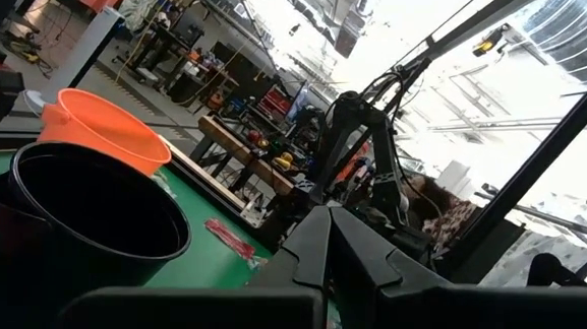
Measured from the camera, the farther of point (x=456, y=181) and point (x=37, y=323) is point (x=456, y=181).
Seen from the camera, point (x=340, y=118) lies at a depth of 75.5 cm.
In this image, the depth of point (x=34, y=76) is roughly 290.9 cm.
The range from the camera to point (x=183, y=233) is 31.2 cm.
